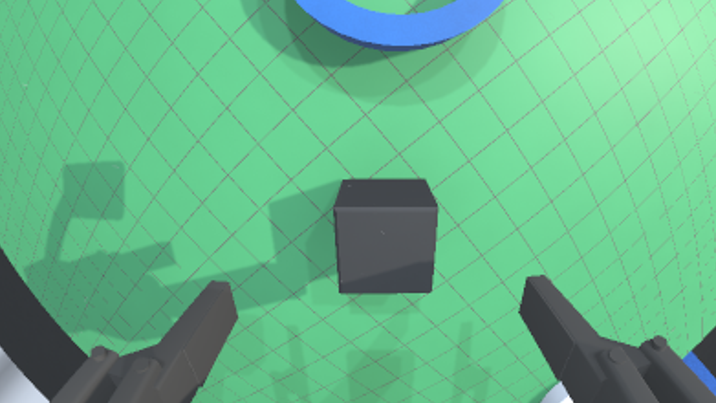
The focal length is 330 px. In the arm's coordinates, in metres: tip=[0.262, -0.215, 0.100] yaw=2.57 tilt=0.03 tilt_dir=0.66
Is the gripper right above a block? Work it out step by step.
Block: pixel (385, 235)
Going straight down, the gripper lands at: (378, 255)
Error right in the image ≈ 0.003 m
Error up in the image ≈ 0.009 m
Image right, in the arm's axes = (cos(yaw), sin(yaw)) = (cos(2.57), sin(2.57)) = (-0.841, 0.541)
Image up, in the arm's axes = (-sin(yaw), cos(yaw)) = (-0.541, -0.841)
Move = error right * image right + error up * image up = 0.003 * (-0.841, 0.541) + 0.009 * (-0.541, -0.841) = (-0.007, -0.006) m
New position = tip + move = (0.262, -0.215) + (-0.007, -0.006) = (0.255, -0.221) m
Length of the move = sqrt((-0.007)^2 + (-0.006)^2) = 0.009 m
Lined up (within 0.02 m)? 0.009 < 0.02, so yes
